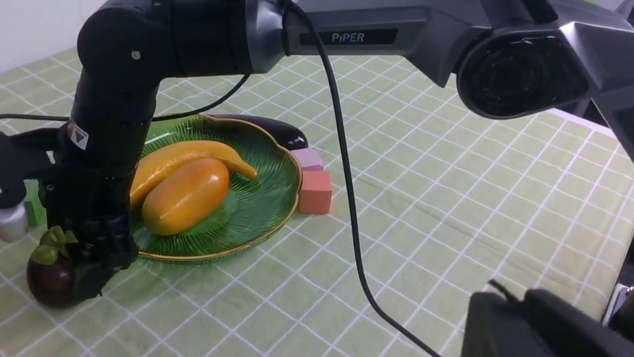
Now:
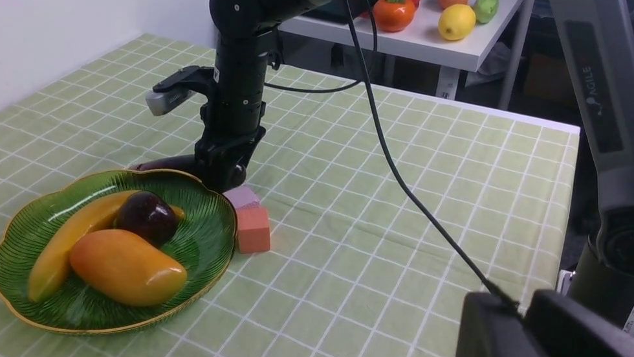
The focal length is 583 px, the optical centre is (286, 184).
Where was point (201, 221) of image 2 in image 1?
[266, 176]
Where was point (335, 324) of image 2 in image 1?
[382, 294]
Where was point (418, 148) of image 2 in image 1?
[489, 141]
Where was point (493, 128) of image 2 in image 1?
[570, 134]
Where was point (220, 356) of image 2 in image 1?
[269, 302]
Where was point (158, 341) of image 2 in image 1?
[212, 278]
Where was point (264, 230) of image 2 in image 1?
[325, 194]
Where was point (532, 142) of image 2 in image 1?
[607, 155]
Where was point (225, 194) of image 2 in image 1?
[293, 153]
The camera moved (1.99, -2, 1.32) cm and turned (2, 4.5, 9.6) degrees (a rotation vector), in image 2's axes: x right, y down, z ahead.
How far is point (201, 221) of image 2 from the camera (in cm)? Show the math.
In image 1: (266, 176)
Lens distortion: small
Without the rotation = (266, 176) rotated by (-2, -4.5, -9.6) degrees = (221, 204)
Shift in x = 221 - 201 = 20 px
Pixels from centre = 221 - 286 = -65 px
Depth = (focal length × move right - pixels from centre × move ahead) / shift = (583 × 1.99 - (-65) × 1.32) / 20 = (1160.17 - (-85.8)) / 20 = 1245.97 / 20 = 62.3 cm
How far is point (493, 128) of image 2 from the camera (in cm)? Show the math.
In image 1: (570, 134)
Lens distortion: small
Without the rotation = (570, 134) rotated by (-2, -4.5, -9.6) degrees = (505, 115)
Shift in y = 115 - 128 = -13 px
Pixels from centre = 115 - 184 = -69 px
Depth = (focal length × move down - pixels from centre × move ahead) / shift = (583 × (-2) - (-69) × 1.32) / (-13) = (-1166 - (-91.08)) / (-13) = -1074.92 / (-13) = 82.7 cm
